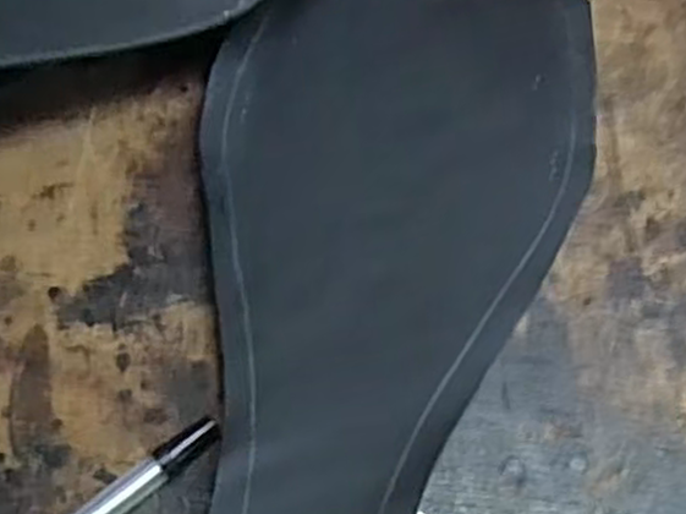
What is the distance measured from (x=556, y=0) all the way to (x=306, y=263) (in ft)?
0.365

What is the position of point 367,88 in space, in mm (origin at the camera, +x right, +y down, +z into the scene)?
(7, -48, 280)

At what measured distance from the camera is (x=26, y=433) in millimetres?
232

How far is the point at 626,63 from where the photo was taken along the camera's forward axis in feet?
0.950

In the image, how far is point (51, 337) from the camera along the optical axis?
24.4cm

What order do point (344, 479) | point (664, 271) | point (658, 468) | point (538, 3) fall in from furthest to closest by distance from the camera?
point (538, 3), point (664, 271), point (658, 468), point (344, 479)

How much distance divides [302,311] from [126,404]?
5.0cm

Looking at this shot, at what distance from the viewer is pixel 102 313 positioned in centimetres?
24.7

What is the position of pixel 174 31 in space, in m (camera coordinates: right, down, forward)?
(-0.045, -0.059, 0.255)

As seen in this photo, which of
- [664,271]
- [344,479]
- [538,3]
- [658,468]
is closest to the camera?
[344,479]

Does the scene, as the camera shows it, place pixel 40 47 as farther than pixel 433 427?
Yes

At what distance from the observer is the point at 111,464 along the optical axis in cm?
22.9

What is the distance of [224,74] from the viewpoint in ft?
0.896

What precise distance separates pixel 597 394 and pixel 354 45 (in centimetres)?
12.4

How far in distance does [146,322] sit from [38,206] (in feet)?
0.153

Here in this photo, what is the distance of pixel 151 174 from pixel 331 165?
0.051m

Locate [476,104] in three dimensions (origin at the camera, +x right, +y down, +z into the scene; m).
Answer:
(0.038, -0.043, 0.277)

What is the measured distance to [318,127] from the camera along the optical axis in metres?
0.273

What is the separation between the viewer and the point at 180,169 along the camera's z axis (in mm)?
268

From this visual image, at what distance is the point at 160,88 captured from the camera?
0.918 ft

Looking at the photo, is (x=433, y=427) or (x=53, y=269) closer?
(x=433, y=427)

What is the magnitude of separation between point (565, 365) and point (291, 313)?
0.237 feet

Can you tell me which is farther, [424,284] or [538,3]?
[538,3]
